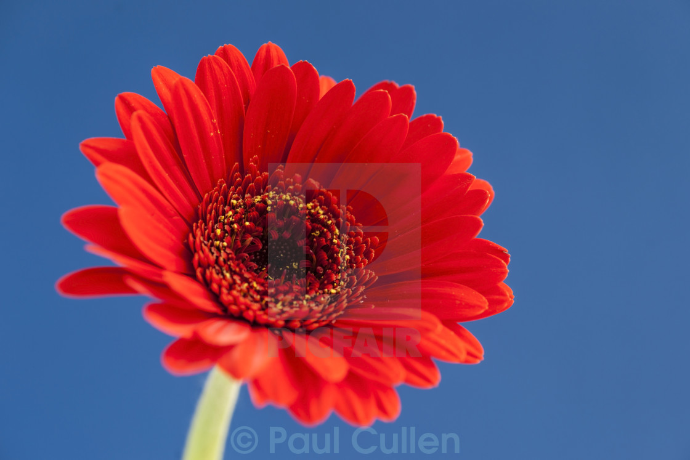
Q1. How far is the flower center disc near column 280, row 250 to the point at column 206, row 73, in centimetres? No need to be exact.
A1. About 4 cm.

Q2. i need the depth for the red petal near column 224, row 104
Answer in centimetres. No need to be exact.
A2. About 12 cm.

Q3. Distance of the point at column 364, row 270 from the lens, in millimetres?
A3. About 127 mm.

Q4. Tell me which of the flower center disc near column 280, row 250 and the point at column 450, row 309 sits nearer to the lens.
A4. The point at column 450, row 309.

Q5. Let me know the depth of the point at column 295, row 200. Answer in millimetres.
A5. About 133 mm.

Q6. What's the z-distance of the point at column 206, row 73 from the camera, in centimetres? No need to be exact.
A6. About 11 cm.

